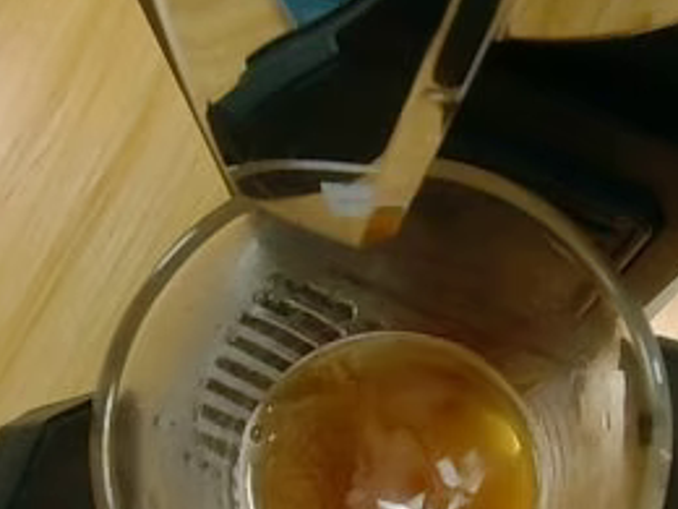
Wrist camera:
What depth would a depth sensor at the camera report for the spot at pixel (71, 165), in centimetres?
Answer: 23.9 centimetres
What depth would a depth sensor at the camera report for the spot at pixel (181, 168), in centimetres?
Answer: 23.8 centimetres
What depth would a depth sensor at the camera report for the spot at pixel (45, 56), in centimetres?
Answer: 25.4 centimetres
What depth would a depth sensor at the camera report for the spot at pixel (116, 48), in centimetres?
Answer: 25.4 centimetres
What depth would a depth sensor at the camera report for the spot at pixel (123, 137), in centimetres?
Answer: 24.3 centimetres
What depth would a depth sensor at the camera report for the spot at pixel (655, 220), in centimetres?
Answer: 10.3 centimetres
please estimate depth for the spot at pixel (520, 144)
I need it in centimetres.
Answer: 10.2 centimetres
